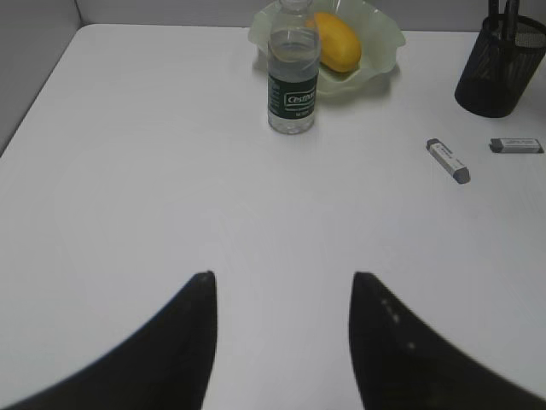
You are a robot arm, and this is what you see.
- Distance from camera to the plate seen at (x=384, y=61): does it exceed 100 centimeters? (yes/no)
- no
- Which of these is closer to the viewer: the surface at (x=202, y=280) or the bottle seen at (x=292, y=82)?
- the surface at (x=202, y=280)
